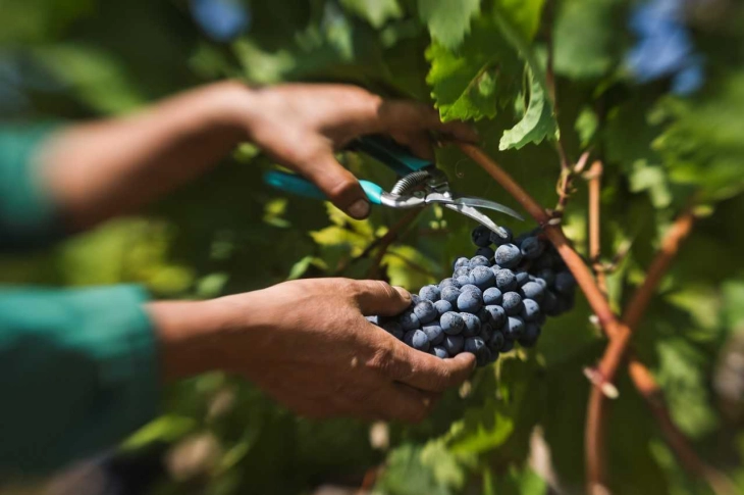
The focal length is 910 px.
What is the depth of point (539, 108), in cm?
59.9
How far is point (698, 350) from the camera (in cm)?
84.8
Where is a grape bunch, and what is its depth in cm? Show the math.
Location: (487, 299)
Edges: (397, 338), (563, 264)
Span in pixels = √((563 − 397)² + (338 − 264)²) = 182 px
Physical span ≈ 12.1 cm
Depth = focal length × physical span / span in pixels = 910 × 12.1 / 182 = 60.5 cm
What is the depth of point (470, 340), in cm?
60.2
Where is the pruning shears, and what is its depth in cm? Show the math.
Location: (407, 188)
Edges: (268, 171), (523, 218)
Span in pixels = √((523 − 268)² + (218 − 171)²) = 259 px
Physical span ≈ 18.3 cm
Depth = focal length × physical span / span in pixels = 910 × 18.3 / 259 = 64.3 cm
